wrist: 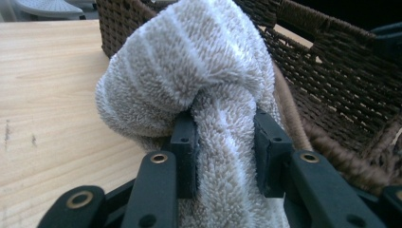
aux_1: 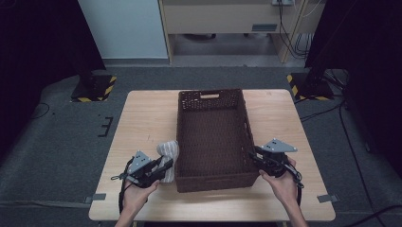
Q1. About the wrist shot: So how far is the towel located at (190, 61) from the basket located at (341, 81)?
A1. 31.2 centimeters

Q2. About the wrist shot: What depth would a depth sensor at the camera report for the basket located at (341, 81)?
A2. 30.6 centimeters

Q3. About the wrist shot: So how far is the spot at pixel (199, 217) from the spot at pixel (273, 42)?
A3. 36.4 centimeters

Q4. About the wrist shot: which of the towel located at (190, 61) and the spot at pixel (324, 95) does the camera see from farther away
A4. the spot at pixel (324, 95)

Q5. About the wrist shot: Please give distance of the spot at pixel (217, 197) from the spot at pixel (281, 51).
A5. 34.9 centimeters

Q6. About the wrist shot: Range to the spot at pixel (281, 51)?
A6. 36.5 centimeters

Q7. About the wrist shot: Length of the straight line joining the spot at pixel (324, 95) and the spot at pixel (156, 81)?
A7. 32.2 centimeters

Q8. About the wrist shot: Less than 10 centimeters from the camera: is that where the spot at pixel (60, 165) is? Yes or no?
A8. no

